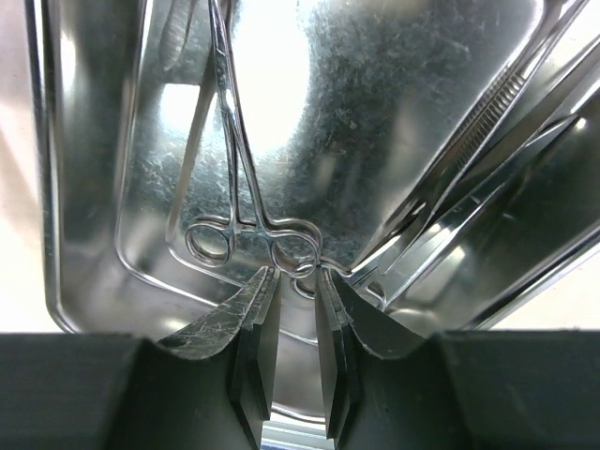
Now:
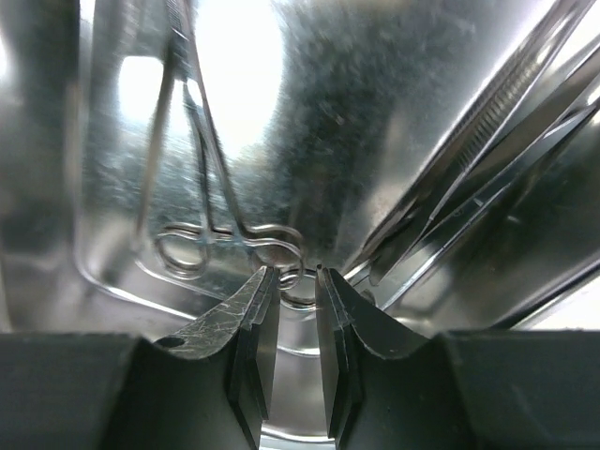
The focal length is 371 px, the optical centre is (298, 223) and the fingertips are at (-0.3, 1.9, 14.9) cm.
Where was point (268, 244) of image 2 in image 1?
[288, 235]
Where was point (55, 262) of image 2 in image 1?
[100, 250]
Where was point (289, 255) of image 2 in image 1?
[306, 246]
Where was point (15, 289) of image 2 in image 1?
[67, 272]
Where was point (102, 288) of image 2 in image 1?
[137, 274]
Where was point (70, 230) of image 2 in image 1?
[114, 220]
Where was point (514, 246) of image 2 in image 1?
[508, 240]
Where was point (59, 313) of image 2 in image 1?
[101, 295]
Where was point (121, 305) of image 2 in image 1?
[153, 290]
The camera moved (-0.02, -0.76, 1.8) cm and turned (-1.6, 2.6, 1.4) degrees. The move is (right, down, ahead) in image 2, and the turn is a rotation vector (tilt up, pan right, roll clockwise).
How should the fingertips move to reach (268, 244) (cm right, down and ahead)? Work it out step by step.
Same point in image 1: (288, 235)
Lens distortion: small
Without the rotation = (288, 235) rotated by (1.6, -2.6, -1.4) degrees = (271, 225)
Shift in y = 225 - 244 = -19 px
Pixels from centre = 225 - 223 = 2 px
Depth = (focal length × move down - pixels from centre × move ahead) / shift = (371 × (-0.76) - 2 × 1.8) / (-19) = (-281.96 - 3.6) / (-19) = -285.56 / (-19) = 15.0 cm
Right of the camera = (x - centre x) × depth / focal length = (268 - 298) × 15.0 / 371 = -1.2 cm
Down from the camera = (y - centre y) × depth / focal length = (244 - 223) × 15.0 / 371 = 0.8 cm
From the fingertips = (right, down, depth) - fingertips = (-1.2, 0.8, 15.0) - (-0.3, 1.9, 14.9) = (-0.9, -1.1, 0.1) cm
Between the fingers? maybe
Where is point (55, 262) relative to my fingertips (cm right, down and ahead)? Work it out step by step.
Same point in image 1: (100, 250)
Lens distortion: small
Without the rotation = (100, 250) rotated by (1.6, -2.6, -1.4) degrees = (79, 245)
Shift in x = 79 - 55 = 24 px
Pixels from centre = 79 - 298 = -219 px
Depth = (focal length × move right - pixels from centre × move ahead) / shift = (371 × (-0.02) - (-219) × 1.8) / 24 = (-7.42 - (-394.2)) / 24 = 386.78 / 24 = 16.1 cm
Right of the camera ≈ -10.7 cm
Down from the camera ≈ 1.7 cm
From the fingertips = (right, down, depth) - fingertips = (-10.7, 1.7, 16.1) - (-0.3, 1.9, 14.9) = (-10.4, -0.2, 1.2) cm
Between the fingers? no
